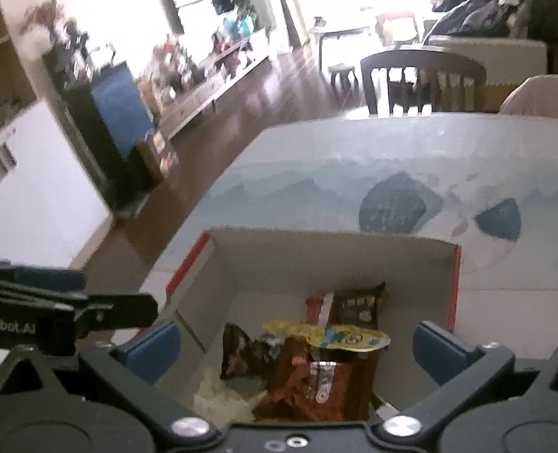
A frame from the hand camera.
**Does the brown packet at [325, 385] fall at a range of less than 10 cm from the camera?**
no

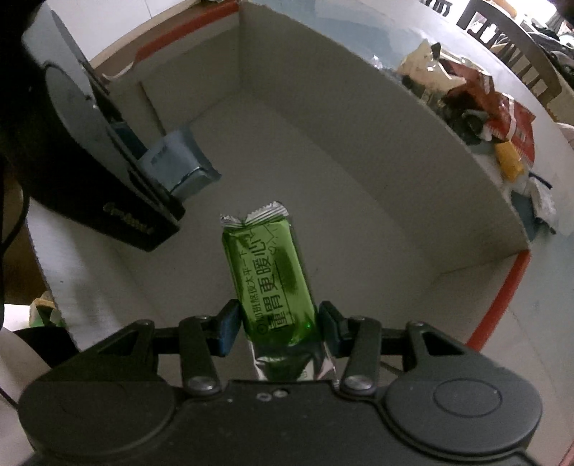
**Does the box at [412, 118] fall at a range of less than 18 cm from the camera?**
yes

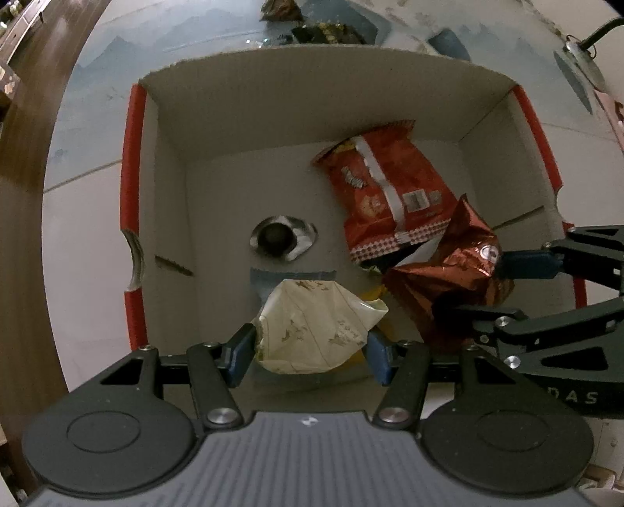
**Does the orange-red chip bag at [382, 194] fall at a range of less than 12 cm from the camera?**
no

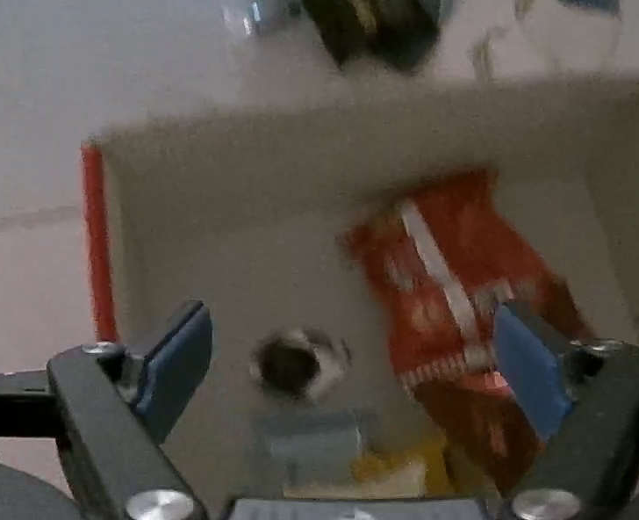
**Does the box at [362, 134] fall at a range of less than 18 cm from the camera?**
no

